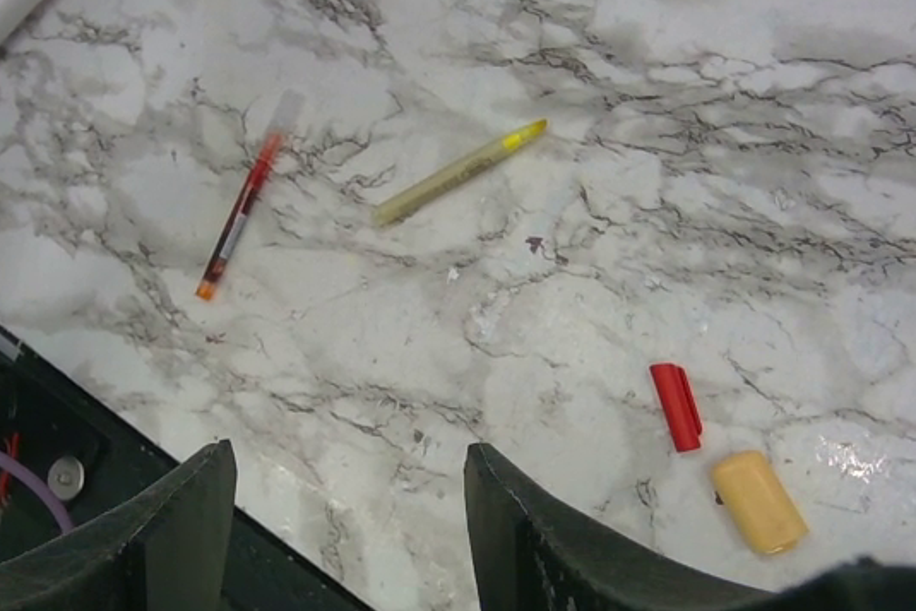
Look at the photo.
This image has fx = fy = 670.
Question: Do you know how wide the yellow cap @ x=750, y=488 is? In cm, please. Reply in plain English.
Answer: The physical width of the yellow cap @ x=750, y=488 comes out to 2.3 cm.

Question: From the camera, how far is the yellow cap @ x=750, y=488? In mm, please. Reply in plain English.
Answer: The estimated depth of the yellow cap @ x=750, y=488 from the camera is 282 mm.

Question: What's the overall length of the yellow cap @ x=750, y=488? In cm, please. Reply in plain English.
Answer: Based on the photo, the length of the yellow cap @ x=750, y=488 is estimated at 4.3 cm.

